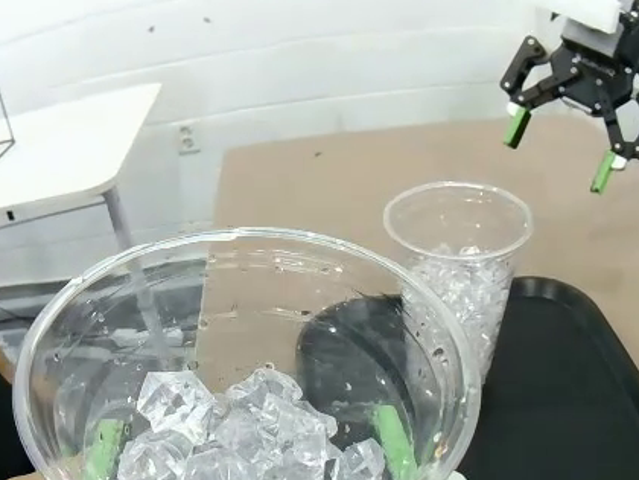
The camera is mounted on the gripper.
Looking at the point at [168, 156] and the point at [492, 299], the camera sits closer to the point at [492, 299].
Measured from the camera, the closer of the point at [75, 118] and the point at [492, 418] is the point at [492, 418].
The point at [215, 29] has a depth from the camera of 153 cm.
The point at [244, 137] has a depth from the camera of 171 cm.
Measured from the camera, the point at [93, 61] is 154 cm away.
As the crow flies, the point at [168, 156] to the point at [492, 418] is 154 cm.
